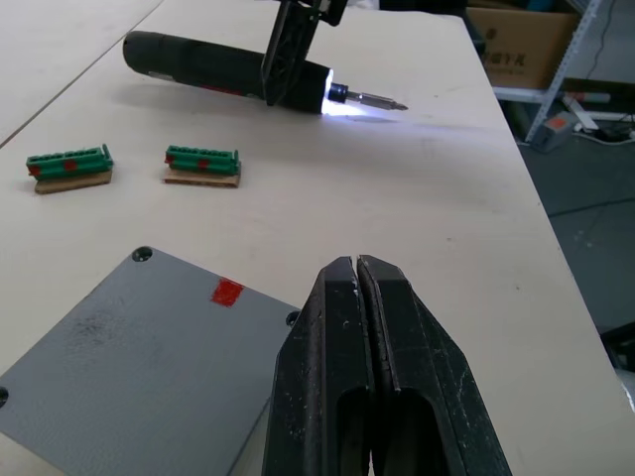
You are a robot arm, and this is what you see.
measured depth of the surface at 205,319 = 0.13 m
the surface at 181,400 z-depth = 0.11 m
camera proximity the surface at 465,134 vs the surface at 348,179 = The surface at 348,179
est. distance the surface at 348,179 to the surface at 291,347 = 0.21 m
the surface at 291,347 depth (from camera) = 0.07 m
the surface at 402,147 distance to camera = 0.30 m
